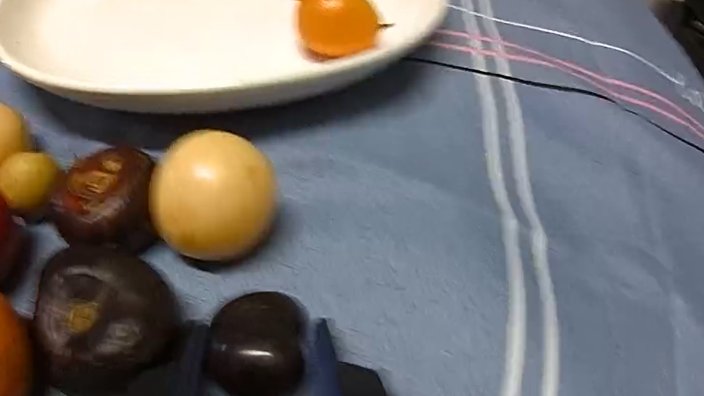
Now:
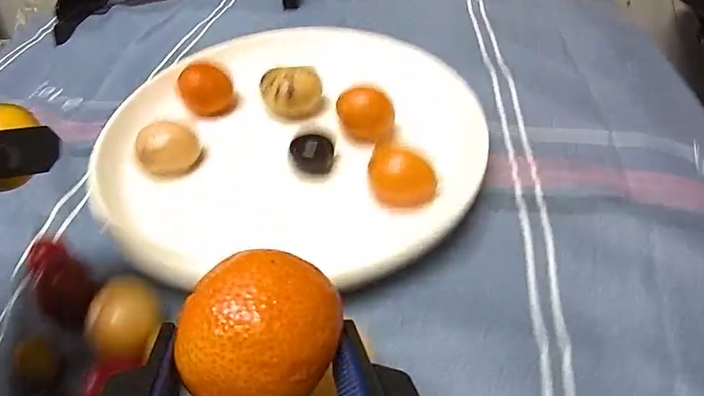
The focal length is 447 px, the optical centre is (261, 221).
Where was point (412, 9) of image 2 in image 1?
out of view
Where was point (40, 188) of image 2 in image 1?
out of view
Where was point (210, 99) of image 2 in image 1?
out of view
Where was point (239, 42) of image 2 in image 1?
out of view
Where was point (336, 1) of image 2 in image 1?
out of view
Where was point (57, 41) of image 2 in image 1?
out of view
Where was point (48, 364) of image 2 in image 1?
out of view
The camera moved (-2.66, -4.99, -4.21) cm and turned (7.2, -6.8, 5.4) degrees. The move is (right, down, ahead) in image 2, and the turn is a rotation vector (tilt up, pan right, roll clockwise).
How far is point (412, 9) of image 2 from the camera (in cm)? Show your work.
Same point in image 1: out of view, so can't triangulate
Depth by eye: about 41.6 cm
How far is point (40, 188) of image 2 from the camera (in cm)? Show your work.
Same point in image 1: out of view, so can't triangulate
Depth by eye: about 31.6 cm
